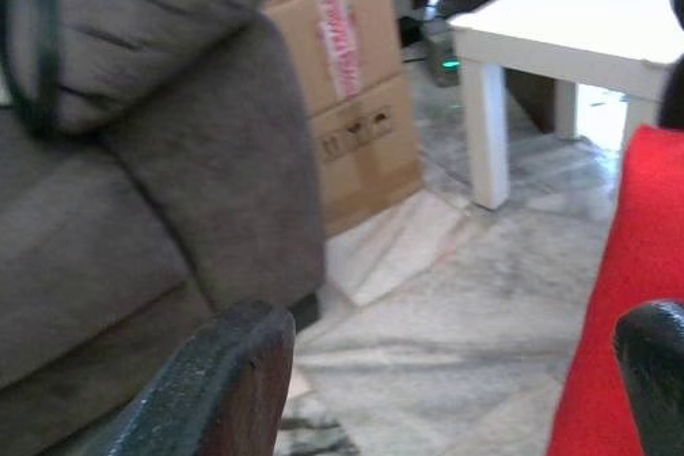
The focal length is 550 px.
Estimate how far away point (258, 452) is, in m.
0.080
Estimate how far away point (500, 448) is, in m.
0.715
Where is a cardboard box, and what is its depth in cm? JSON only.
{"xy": [365, 136], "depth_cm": 97.4}
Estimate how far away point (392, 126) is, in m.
0.996
